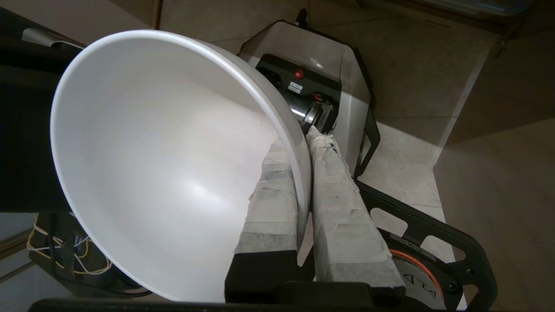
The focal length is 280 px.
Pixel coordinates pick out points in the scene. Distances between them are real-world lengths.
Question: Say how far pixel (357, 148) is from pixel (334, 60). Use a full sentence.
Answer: In the real scene, pixel (357, 148) and pixel (334, 60) are separated by 26.1 cm, point to point.

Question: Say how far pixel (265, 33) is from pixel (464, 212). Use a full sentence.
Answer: In the real scene, pixel (265, 33) and pixel (464, 212) are separated by 65.5 cm, point to point.

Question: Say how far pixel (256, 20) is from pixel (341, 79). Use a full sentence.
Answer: In the real scene, pixel (256, 20) and pixel (341, 79) are separated by 37.8 cm, point to point.

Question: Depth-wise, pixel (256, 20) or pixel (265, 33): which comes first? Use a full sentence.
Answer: Looking at pixel (256, 20) and pixel (265, 33), what sits nearer the lens is pixel (265, 33).

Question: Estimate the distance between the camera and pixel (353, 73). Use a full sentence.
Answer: From the lens, pixel (353, 73) is about 73.7 cm away.

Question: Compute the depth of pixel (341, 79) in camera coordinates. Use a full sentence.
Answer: In camera coordinates, pixel (341, 79) has a depth of 75.8 cm.

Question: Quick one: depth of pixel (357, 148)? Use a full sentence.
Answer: From the viewpoint of this photo, pixel (357, 148) is 82.3 cm away.

